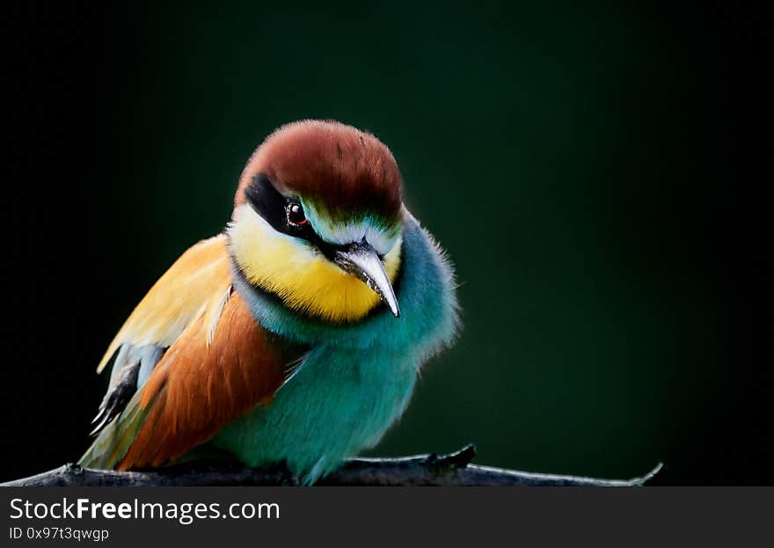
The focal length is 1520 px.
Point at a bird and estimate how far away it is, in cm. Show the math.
Location: (285, 317)
Endpoints: (140, 468), (401, 178)
Apparent size = sqrt((401 - 140)^2 + (468 - 178)^2) = 390 px
True size: about 10.0 cm
Depth = focal length * true size / apparent size = 1520 * 10.0 / 390 = 39.0 cm
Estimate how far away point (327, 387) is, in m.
0.39
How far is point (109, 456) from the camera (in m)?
0.40
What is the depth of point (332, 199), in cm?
34.9
